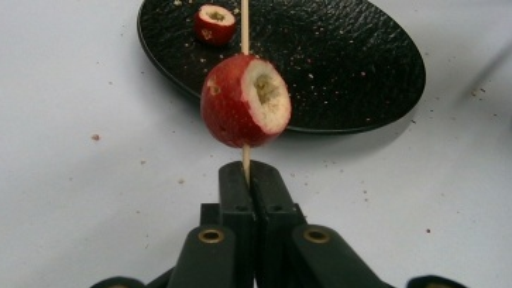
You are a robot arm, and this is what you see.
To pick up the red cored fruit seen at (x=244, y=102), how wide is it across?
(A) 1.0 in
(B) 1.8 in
(A) 1.0 in
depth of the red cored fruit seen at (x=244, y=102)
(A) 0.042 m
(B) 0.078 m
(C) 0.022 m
(B) 0.078 m
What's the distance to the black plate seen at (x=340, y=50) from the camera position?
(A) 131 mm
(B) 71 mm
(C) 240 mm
(C) 240 mm
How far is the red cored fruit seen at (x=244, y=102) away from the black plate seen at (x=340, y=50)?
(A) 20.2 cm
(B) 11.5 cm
(A) 20.2 cm
